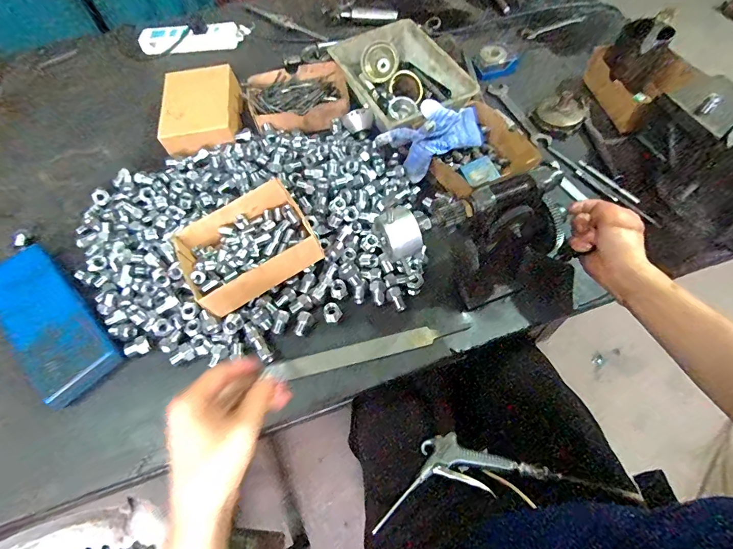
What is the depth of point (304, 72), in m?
0.663
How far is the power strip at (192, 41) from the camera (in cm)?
82.2
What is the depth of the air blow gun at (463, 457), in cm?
53.4
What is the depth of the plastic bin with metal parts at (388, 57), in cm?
68.2
